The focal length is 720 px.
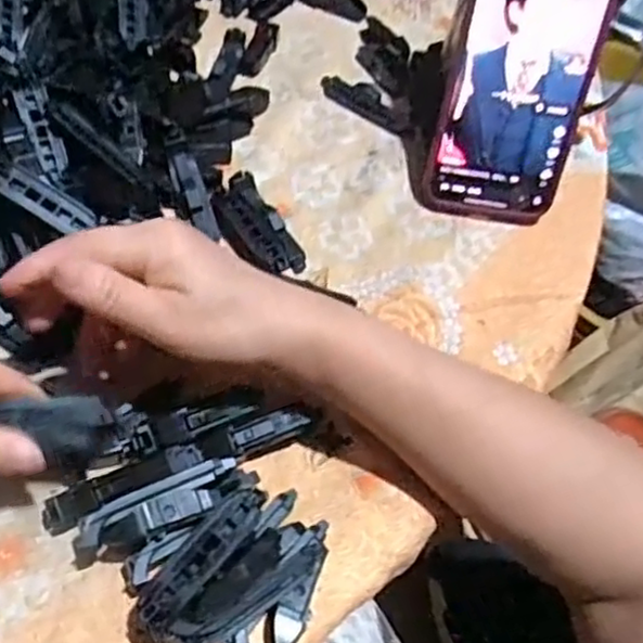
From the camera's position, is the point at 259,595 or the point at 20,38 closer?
the point at 259,595

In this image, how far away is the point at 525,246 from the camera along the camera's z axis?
18.51 inches

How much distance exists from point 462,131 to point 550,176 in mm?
58

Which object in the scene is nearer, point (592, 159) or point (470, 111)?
point (470, 111)

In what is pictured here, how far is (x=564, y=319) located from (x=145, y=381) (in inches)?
9.54

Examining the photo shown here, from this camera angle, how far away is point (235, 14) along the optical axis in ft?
1.855

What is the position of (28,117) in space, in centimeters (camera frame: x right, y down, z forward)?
(-16.4, -11.3, 39.8)

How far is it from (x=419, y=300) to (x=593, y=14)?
174 millimetres

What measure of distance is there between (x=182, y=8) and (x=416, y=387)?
351mm

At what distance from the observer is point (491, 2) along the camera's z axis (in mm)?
440

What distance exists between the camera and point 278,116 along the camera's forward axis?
50.6 centimetres

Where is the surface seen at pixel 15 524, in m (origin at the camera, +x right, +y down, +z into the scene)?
(-0.144, 0.095, 0.315)

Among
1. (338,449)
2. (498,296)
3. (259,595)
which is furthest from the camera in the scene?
(498,296)

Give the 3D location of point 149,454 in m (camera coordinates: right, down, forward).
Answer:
(-0.081, 0.062, 0.325)

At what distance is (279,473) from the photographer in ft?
1.185

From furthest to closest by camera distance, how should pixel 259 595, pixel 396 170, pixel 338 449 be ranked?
pixel 396 170 → pixel 338 449 → pixel 259 595

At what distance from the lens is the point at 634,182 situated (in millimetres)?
1012

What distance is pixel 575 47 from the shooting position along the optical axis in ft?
1.464

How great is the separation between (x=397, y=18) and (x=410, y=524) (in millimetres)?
394

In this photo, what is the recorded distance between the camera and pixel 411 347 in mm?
342

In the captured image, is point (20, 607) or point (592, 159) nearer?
point (20, 607)

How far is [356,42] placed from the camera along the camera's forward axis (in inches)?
22.01

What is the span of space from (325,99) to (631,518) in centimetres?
33.5
